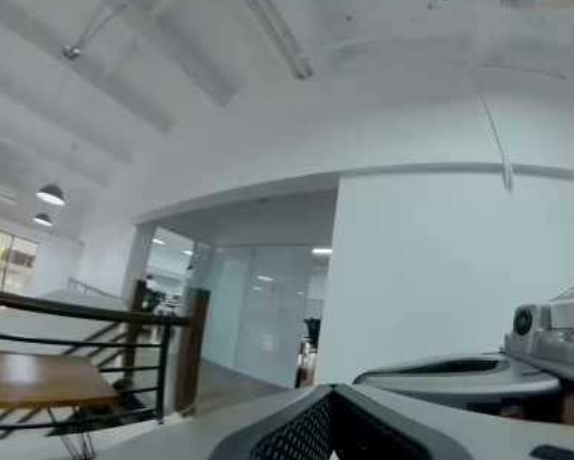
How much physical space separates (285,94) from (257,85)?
25.63 inches

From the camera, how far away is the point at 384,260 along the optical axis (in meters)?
1.122

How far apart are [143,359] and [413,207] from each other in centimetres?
427.9

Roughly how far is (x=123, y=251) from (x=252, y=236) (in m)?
2.374

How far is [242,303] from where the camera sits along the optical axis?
402.4cm

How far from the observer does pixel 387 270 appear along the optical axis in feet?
3.581

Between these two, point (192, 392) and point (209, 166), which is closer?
point (192, 392)

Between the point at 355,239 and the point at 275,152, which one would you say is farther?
the point at 275,152

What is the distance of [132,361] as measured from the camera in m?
2.386

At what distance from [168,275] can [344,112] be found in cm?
459.9

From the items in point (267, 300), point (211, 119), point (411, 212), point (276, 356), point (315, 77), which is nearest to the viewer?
point (411, 212)

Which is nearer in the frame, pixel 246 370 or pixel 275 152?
pixel 275 152

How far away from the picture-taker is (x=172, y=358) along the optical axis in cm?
359.9

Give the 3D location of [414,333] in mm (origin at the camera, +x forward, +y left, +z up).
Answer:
(893, -613, -491)

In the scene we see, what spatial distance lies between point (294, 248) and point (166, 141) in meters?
2.772

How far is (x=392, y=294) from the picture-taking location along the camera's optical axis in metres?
1.029

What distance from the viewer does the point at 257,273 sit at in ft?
13.475

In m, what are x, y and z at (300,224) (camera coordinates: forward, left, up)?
(3.770, -0.218, 0.091)

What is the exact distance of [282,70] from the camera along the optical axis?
228.5cm

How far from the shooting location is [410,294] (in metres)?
0.981

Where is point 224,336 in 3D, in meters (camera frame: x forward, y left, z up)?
(3.957, 1.241, -1.959)

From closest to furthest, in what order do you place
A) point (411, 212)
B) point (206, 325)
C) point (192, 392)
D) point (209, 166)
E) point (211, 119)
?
point (411, 212) → point (192, 392) → point (209, 166) → point (211, 119) → point (206, 325)

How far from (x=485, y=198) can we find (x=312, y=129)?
133.1cm
